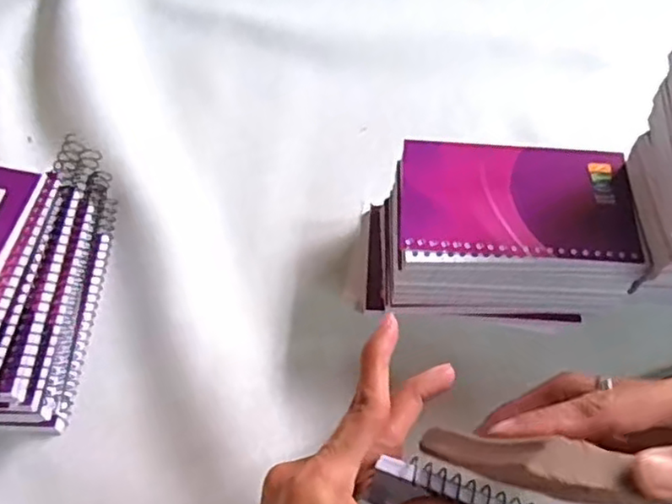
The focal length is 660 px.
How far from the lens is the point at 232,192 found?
1.481ft

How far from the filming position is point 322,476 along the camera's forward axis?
0.258 metres

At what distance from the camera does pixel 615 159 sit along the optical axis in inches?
15.74

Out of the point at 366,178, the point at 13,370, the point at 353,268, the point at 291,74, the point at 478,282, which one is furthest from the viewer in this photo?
the point at 291,74

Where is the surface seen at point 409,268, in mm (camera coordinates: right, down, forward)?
(40, 10, 362)

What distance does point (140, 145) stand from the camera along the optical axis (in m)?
0.463

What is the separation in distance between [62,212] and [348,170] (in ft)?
0.620

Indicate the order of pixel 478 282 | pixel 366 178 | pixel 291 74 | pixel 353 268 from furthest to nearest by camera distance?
pixel 291 74 > pixel 366 178 > pixel 353 268 > pixel 478 282

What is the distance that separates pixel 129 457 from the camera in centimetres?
34.7

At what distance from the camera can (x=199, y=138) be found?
1.557ft

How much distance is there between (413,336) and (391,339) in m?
0.109

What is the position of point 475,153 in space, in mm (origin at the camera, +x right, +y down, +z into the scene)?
(83, -57, 399)

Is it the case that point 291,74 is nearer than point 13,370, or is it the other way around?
point 13,370

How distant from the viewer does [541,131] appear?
47.7cm

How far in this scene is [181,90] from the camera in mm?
497

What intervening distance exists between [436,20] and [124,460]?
1.338 feet

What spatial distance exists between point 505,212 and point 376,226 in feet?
0.296

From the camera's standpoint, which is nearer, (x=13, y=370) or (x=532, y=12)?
(x=13, y=370)

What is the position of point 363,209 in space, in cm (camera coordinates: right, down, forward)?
(1.8, -2.7, 44.5)

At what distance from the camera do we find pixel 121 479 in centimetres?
34.0

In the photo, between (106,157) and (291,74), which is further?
(291,74)

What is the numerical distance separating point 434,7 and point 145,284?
0.329m

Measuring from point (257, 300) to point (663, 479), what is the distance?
0.253 meters
